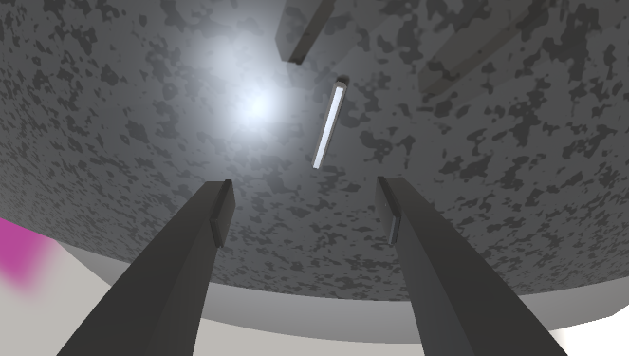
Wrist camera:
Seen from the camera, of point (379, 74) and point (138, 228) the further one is point (138, 228).
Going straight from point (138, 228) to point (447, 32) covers 24.0 cm.
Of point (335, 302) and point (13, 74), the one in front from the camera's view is point (13, 74).
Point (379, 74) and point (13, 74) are 20.0 cm apart.
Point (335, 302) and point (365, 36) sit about 287.9 cm from each other.
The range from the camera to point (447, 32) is 7.9 cm.
